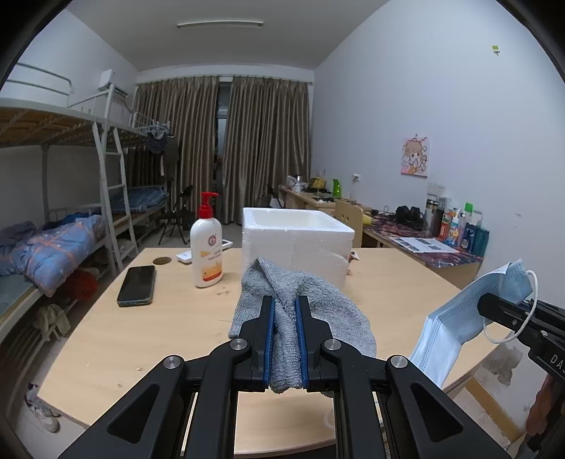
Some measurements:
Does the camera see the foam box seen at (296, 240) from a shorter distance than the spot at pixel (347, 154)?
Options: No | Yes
Yes

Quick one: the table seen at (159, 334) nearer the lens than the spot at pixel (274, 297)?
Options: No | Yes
No

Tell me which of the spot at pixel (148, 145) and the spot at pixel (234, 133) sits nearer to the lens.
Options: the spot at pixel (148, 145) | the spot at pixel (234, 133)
the spot at pixel (148, 145)

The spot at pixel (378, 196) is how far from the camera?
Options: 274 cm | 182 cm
182 cm

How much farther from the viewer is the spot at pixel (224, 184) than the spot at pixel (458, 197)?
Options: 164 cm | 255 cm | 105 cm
255 cm

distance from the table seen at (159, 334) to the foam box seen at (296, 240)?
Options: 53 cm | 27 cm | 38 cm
27 cm

